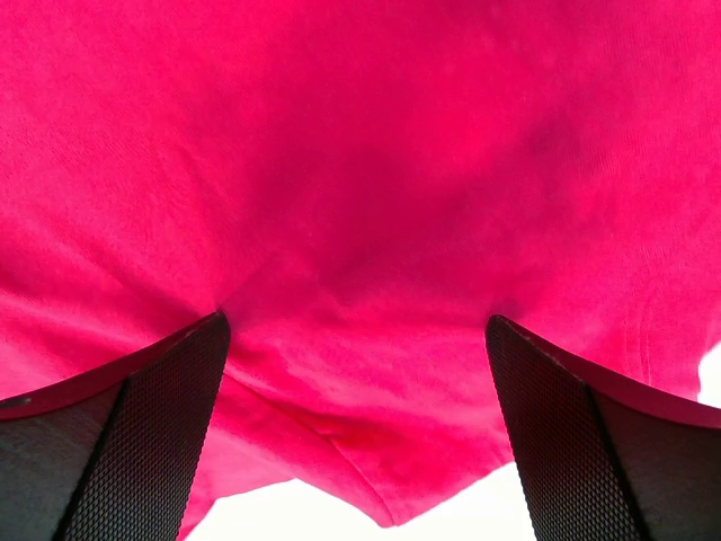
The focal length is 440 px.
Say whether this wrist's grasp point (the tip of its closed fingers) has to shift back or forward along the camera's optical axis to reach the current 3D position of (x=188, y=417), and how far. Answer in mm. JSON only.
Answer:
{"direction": "back", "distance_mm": 34}

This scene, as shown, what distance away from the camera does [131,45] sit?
3.74 inches

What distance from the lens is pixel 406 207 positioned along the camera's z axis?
4.99 inches

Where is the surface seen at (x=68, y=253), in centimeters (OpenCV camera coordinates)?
(-8.4, -0.5, 12.4)

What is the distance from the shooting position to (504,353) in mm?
131

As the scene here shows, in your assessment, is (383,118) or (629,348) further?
(629,348)

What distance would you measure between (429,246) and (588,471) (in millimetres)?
72

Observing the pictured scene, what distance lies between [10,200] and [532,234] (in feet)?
0.472

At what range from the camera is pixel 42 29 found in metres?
0.092

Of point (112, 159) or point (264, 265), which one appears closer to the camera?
point (112, 159)

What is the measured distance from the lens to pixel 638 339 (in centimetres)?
15.4

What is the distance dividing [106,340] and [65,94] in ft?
0.250

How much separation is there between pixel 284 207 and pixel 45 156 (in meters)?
0.060

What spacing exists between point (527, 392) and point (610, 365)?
2.79 inches

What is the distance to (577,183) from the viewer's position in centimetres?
12.2

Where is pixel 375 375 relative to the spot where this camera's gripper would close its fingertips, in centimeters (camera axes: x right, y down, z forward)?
(0.8, 2.0, 0.9)

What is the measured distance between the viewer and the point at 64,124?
104mm

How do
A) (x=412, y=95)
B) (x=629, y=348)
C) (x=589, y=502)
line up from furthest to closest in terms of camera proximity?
(x=629, y=348), (x=412, y=95), (x=589, y=502)

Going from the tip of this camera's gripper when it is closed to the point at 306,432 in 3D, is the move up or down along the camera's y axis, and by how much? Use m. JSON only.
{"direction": "down", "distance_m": 0.047}

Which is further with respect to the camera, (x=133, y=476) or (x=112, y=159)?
(x=112, y=159)

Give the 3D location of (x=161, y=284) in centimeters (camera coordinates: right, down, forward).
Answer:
(-6.1, 0.4, 13.3)

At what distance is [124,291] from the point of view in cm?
13.3

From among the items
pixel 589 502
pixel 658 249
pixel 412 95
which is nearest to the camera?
pixel 589 502

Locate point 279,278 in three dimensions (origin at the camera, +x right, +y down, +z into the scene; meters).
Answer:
(-0.026, 0.003, 0.137)

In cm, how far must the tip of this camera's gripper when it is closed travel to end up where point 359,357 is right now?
1.3

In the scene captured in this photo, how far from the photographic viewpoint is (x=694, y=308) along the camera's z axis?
0.474 ft

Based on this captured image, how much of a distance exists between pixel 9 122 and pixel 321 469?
0.507 ft
